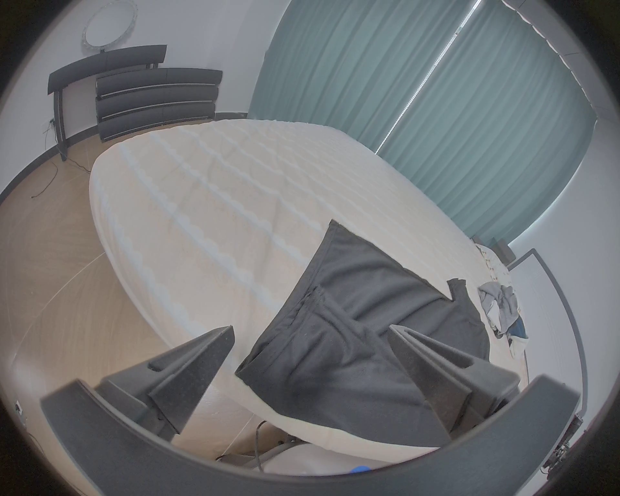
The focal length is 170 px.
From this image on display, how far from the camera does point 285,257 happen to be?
0.225m

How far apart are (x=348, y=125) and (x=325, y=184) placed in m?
1.463

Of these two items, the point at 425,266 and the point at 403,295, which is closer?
the point at 403,295

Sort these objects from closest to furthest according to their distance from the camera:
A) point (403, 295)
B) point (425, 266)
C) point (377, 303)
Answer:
point (377, 303), point (403, 295), point (425, 266)

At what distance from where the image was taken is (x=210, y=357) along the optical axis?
66 mm

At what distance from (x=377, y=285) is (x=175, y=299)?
278 mm

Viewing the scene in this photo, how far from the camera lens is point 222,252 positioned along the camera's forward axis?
18.8 cm

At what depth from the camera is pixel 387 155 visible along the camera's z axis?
1368mm

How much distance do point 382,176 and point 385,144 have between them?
0.919 metres

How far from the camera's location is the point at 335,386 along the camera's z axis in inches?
5.72

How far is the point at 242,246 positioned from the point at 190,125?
15.65 inches

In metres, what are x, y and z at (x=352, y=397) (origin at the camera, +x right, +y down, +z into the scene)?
(0.048, 0.164, 0.143)

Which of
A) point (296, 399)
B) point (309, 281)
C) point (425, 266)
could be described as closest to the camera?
point (296, 399)

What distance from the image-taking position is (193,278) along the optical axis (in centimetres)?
15.7

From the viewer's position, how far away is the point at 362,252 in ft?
0.957

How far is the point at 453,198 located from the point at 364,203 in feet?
4.959

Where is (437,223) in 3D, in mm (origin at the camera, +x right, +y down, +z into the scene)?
(663, -127, 730)

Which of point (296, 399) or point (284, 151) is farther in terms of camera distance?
point (284, 151)

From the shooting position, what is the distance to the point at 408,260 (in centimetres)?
36.3

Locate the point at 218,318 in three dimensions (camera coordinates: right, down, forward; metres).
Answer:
(-0.091, 0.070, 0.147)

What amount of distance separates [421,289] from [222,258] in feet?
1.205

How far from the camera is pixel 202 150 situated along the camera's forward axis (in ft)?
0.923

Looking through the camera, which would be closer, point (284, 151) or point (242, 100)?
point (284, 151)
